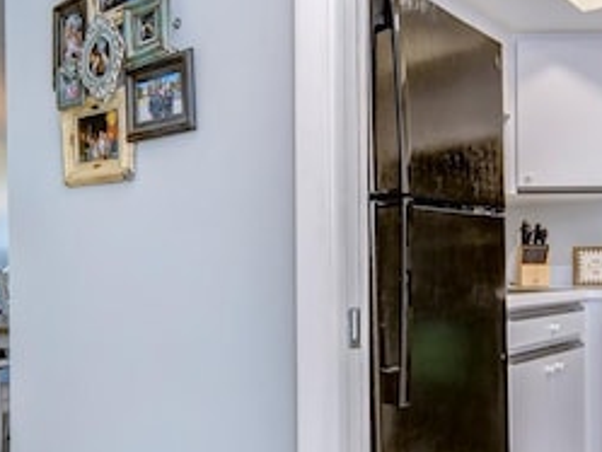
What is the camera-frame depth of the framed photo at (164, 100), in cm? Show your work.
Edge pixels: (161, 55), (161, 137)
Real size across the line of sight: about 18.9 cm
Apparent size = 137 - 55 = 82 px
Focal length: about 700 px
Depth = focal length * real size / apparent size = 700 * 18.9 / 82 = 161.3 cm
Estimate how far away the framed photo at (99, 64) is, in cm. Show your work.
Edge pixels: (107, 17), (93, 102)
Real size across the line of sight: about 21.1 cm
Apparent size = sqrt((107 - 93)^2 + (102 - 17)^2) = 86 px
Depth = focal length * real size / apparent size = 700 * 21.1 / 86 = 171.7 cm
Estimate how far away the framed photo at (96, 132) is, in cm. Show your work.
Edge pixels: (121, 89), (121, 181)
Real size across the line of sight: about 23.3 cm
Apparent size = 181 - 89 = 92 px
Depth = focal length * real size / apparent size = 700 * 23.3 / 92 = 177.3 cm
